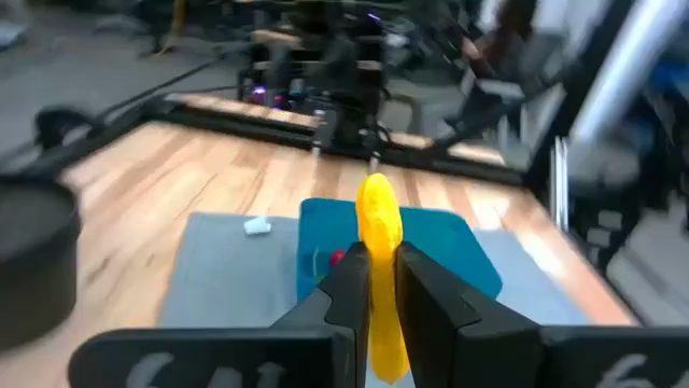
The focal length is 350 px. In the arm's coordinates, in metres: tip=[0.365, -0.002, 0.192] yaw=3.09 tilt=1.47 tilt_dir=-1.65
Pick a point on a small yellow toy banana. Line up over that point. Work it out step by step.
Small yellow toy banana: at (379, 268)
Spot straight below the gripper: (380, 258)
Offset right in the image ≈ -0.002 m
Offset up in the image ≈ -0.008 m
Image right, in the arm's axes = (cos(yaw), sin(yaw)) = (cos(3.09), sin(3.09)) = (-0.999, 0.052)
Image up, in the arm's axes = (-sin(yaw), cos(yaw)) = (-0.052, -0.999)
Move = offset right · image right + offset up · image up = -0.002 · (-0.999, 0.052) + (-0.008) · (-0.052, -0.999) = (0.002, 0.008) m
Target = tip + move = (0.365, -0.002) + (0.002, 0.008) = (0.367, 0.006) m
Length of the move = √(0.002² + 0.008²) = 0.008 m
Lined up already (within 0.02 m)? 0.008 < 0.02, so yes
